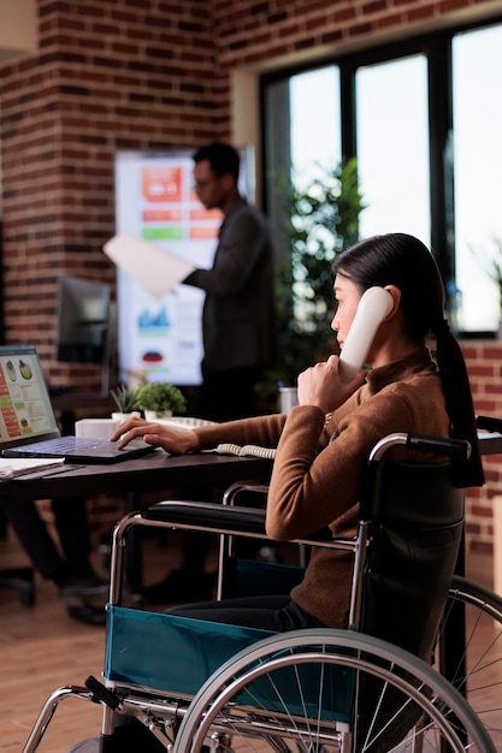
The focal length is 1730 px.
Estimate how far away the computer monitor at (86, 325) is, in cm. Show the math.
Opposite edges: (84, 280), (80, 363)
Physical span ≈ 33.9 cm
Span in pixels = √((84 − 80)² + (363 − 280)²) = 83 px
Distance = focal length × physical span ÷ span in pixels = 1730 × 33.9 ÷ 83 = 706.6 cm
